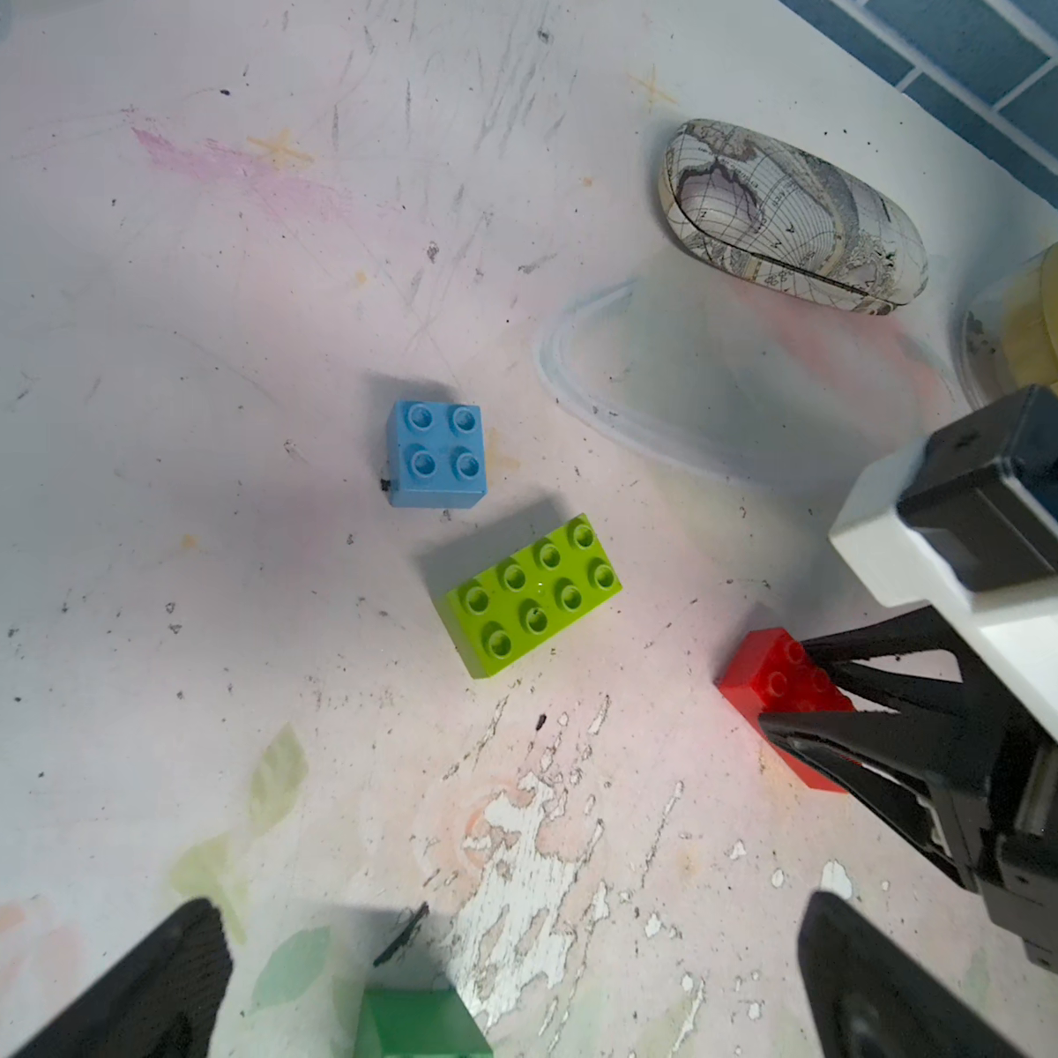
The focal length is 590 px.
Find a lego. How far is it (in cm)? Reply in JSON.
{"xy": [436, 453], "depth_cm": 21.3}
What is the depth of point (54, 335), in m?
0.19
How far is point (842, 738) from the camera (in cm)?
21.8
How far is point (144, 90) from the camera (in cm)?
21.7
